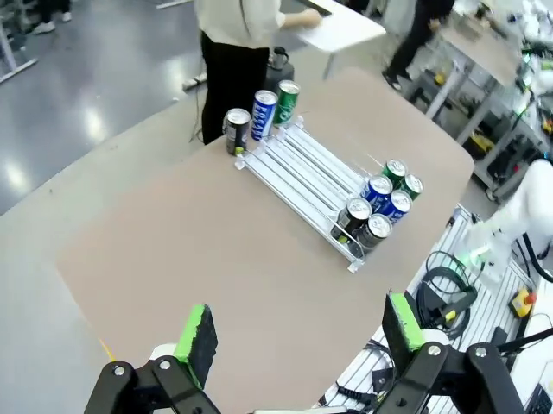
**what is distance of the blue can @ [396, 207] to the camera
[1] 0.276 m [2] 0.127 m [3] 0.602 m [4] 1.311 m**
3

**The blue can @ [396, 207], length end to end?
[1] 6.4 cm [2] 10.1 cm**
1

